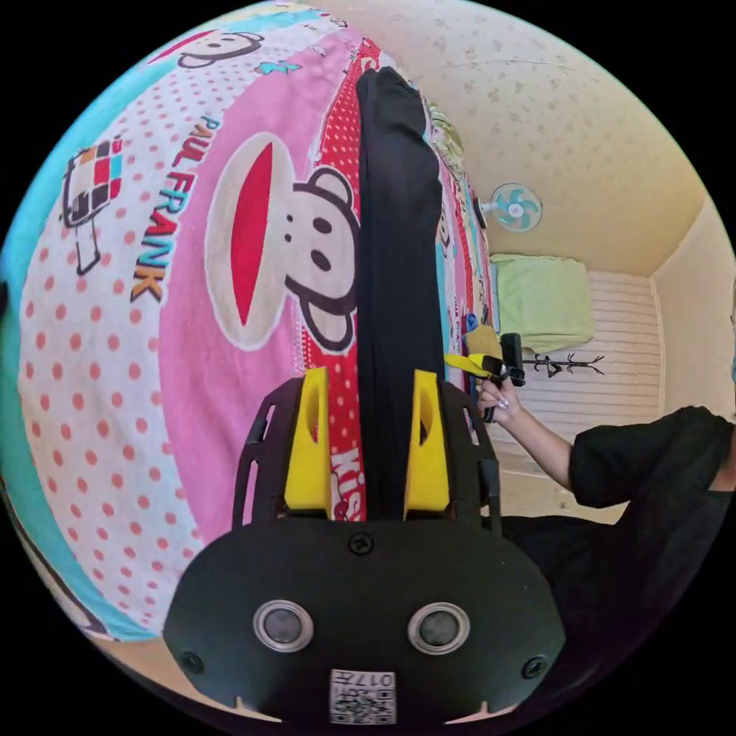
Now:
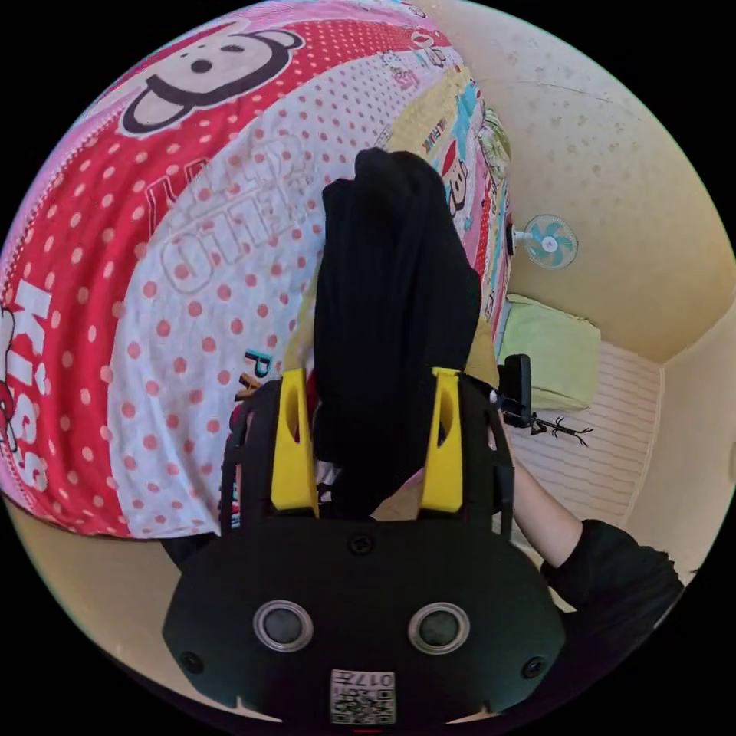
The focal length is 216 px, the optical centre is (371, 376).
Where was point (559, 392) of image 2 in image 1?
[562, 333]
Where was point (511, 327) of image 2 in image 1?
[503, 286]
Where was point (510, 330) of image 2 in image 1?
[502, 289]
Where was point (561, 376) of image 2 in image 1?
[561, 318]
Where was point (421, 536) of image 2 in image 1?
on the gripper
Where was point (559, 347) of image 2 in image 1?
[551, 291]
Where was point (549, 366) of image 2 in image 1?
[547, 311]
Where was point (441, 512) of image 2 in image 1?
on the gripper
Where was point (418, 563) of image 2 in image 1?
on the gripper
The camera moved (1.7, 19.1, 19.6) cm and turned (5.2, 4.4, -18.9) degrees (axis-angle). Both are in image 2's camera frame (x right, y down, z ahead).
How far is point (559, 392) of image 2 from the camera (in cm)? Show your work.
Same point in image 1: (562, 333)
Lens distortion: too large to triangulate
Depth by eye ≈ 158.3 cm
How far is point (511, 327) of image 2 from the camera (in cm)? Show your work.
Same point in image 1: (503, 286)
Lens distortion: too large to triangulate
Depth by eye ≈ 186.1 cm
